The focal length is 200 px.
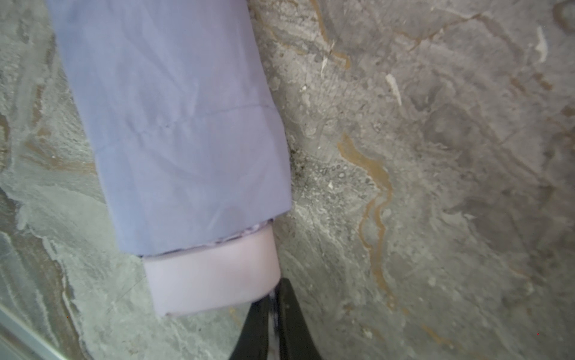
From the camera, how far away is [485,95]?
3.32 inches

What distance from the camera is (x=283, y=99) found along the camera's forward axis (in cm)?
9.8

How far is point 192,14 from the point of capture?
0.070 m

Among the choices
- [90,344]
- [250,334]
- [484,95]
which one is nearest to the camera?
[250,334]

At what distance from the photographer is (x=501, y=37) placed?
83 mm

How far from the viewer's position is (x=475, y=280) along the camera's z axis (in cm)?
8.6

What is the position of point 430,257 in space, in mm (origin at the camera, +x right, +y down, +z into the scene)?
(68, 33, 89)

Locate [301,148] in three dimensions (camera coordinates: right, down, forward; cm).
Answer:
(1.2, -1.3, 9.7)

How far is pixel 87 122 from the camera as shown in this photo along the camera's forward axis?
0.074m

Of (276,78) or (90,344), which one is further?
(90,344)

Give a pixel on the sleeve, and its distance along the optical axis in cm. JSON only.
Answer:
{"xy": [174, 124], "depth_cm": 6.9}

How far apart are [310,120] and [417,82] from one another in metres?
0.048

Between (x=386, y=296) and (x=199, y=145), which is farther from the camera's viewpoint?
(x=386, y=296)

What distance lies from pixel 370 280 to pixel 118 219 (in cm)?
10.8

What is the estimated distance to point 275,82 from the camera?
0.098m

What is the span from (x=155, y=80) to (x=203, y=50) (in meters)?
0.019

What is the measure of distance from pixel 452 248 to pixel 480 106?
0.057 m

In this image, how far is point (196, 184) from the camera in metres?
0.070
